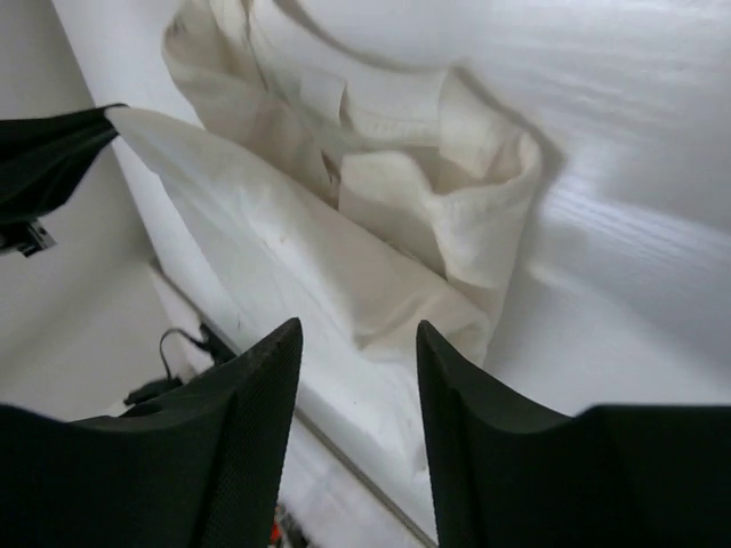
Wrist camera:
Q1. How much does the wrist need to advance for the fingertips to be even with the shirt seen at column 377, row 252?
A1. 6.0 centimeters

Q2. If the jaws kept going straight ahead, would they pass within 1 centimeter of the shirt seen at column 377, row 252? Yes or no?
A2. no

